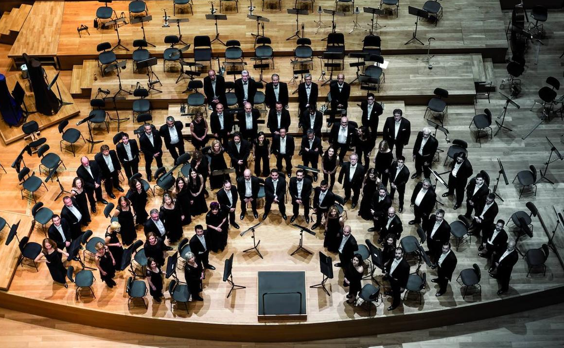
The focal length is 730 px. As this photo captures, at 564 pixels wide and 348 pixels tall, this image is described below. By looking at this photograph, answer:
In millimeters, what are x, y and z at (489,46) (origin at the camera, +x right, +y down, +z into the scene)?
(3854, -2372, 13558)

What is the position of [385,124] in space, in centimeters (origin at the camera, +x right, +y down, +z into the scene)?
(167, -80, 1176)

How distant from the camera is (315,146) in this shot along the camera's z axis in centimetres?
1146

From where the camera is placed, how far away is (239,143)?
11.4m

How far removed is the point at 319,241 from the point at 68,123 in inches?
197

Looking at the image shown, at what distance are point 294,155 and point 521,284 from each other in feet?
13.6

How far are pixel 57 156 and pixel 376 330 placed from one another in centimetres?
578

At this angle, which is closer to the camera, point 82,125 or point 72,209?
point 72,209

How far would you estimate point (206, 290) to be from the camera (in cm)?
1051

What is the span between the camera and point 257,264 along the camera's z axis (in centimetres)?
1077

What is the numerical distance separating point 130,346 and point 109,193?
2576mm

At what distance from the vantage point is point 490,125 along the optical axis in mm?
12736

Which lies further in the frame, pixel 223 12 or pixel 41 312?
pixel 223 12

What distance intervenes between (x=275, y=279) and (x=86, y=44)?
6225mm

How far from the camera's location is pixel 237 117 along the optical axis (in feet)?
38.7

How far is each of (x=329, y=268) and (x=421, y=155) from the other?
2823mm

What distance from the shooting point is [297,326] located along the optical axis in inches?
399

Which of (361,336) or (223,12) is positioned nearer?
(361,336)

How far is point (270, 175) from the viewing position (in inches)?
436

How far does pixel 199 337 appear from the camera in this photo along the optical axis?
1039 centimetres

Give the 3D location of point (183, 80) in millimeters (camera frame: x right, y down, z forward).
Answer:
(-1780, -1684, 13149)
